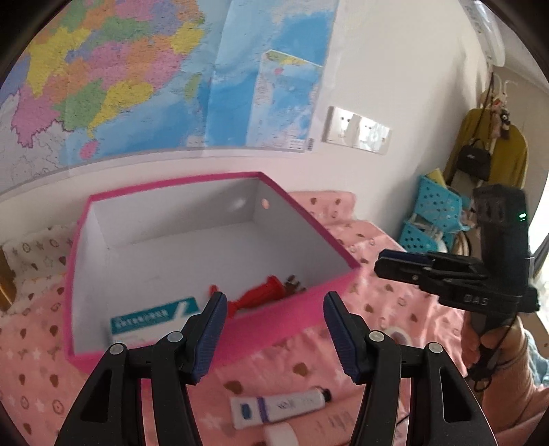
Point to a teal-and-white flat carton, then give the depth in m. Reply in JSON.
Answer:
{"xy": [154, 320], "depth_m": 0.199}

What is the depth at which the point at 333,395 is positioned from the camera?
0.187 meters

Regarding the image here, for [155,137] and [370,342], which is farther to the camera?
[155,137]

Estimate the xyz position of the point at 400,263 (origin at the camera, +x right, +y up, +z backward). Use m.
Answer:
(0.105, -0.018, -0.156)

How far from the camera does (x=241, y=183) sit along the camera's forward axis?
0.345m

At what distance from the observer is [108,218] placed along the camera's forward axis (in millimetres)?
244

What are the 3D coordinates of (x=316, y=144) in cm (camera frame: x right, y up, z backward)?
(8.7, 20.5, -40.9)

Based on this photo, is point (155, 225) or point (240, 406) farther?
point (155, 225)

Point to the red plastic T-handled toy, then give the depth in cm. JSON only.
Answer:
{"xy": [260, 294], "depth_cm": 25.8}

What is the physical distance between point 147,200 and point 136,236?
7.0cm

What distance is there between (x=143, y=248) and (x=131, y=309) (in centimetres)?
11.6

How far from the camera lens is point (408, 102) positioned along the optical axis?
438 millimetres

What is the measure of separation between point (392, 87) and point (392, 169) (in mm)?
277

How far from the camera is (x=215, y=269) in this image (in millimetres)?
301

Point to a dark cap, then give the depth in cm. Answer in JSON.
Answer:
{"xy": [326, 395], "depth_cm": 17.3}

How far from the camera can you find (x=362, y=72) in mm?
329

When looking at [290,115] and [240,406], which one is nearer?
[240,406]

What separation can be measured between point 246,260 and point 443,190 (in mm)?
790

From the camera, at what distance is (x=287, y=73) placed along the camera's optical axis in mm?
281

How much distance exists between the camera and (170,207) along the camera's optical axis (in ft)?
0.987
